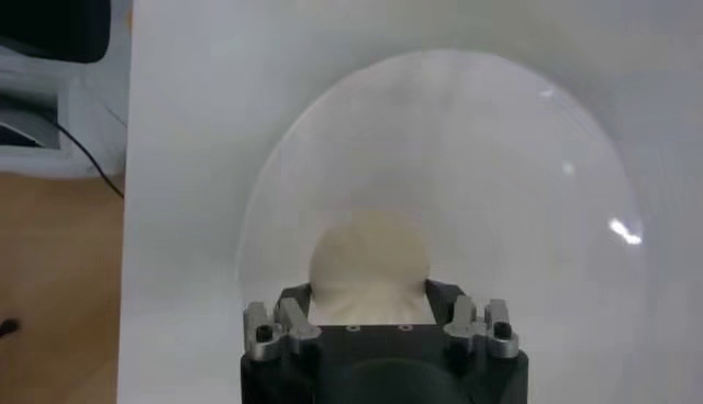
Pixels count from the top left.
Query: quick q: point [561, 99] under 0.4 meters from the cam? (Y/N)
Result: Y
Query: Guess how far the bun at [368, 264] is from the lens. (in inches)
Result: approx. 9.2 inches
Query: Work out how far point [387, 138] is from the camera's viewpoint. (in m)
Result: approx. 0.261 meters
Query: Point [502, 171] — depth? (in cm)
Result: approx. 28.3 centimeters
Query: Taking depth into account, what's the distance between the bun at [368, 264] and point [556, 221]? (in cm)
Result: approx. 16.5 centimeters
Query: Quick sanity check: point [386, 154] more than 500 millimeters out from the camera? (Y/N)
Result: N
